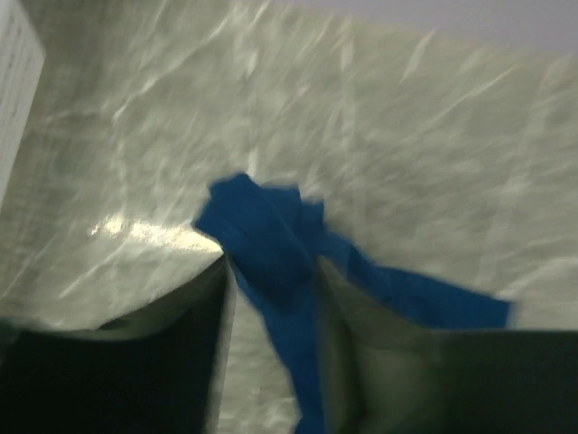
What's the range from the camera to the point at (17,167)?
A: 100cm
B: 20cm
C: 58cm
D: 34cm
-> D
Which is nearest the camera out of the point at (120,325) and the point at (286,25)?
A: the point at (120,325)
B: the point at (286,25)
-> A
Tell me the distance from the viewpoint to the point at (56,161).
A: 34cm
B: 54cm
C: 22cm
D: 14cm
-> A
What's the spatial distance between the point at (286,25) and the point at (534,325)?
A: 40cm
B: 77cm
-> A
how far apart the point at (120,325) and the point at (56,161)
A: 11cm
B: 34cm
C: 59cm
D: 19cm
-> B
how far between the point at (168,98) and the point at (61,217)
A: 9cm
B: 16cm
-> B
Need depth of the point at (61,217) from the camera.
A: 34cm
B: 69cm
-> A
